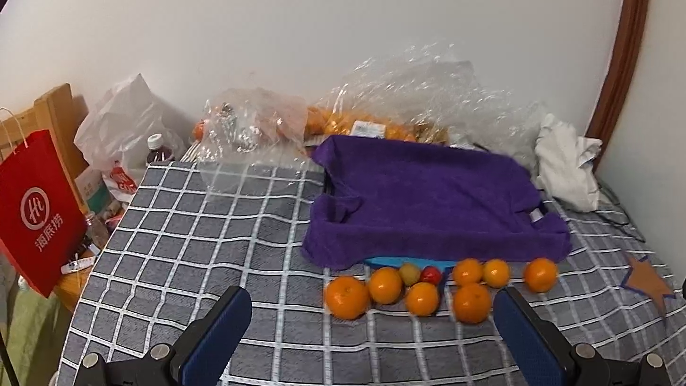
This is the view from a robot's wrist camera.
Input: What's the actual width across the large orange located at [347, 296] (millimetres)? Leave out the unit.
Output: 41
